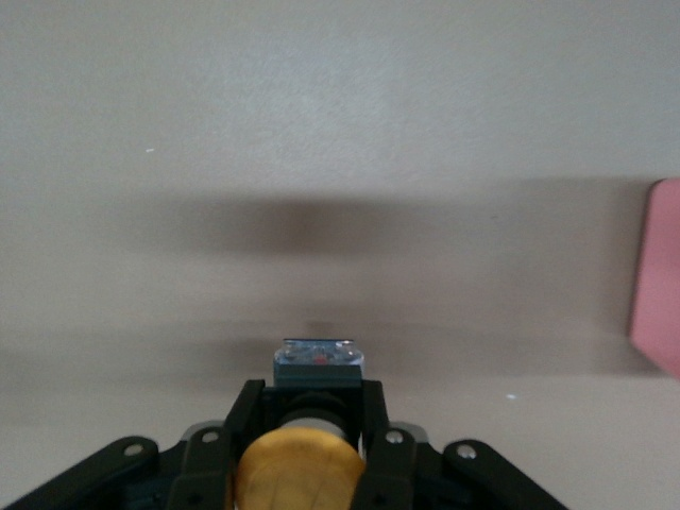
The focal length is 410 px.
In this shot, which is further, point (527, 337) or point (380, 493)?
point (527, 337)

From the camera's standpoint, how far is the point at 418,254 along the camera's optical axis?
216 millimetres

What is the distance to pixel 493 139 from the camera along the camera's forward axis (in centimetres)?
20.5

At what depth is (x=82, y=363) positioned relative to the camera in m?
0.221

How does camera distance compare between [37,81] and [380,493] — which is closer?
[380,493]

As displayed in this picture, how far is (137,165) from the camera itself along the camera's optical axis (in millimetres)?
202

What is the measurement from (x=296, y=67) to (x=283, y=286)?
0.356 feet

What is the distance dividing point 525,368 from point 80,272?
0.246 m

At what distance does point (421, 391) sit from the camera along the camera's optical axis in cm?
23.1

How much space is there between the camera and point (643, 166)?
21.1 centimetres

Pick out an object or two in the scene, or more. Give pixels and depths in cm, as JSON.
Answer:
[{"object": "yellow button", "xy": [301, 468], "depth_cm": 10.7}]

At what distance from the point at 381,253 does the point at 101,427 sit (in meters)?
0.185

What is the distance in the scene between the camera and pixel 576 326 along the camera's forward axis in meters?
0.227

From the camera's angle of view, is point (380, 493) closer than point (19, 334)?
Yes

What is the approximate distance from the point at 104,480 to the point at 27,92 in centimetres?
18.7

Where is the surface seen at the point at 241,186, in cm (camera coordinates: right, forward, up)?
(-5.1, 20.6, 3.5)

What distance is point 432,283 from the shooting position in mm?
219

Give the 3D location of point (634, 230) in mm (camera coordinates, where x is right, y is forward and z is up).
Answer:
(156, 217, 14)
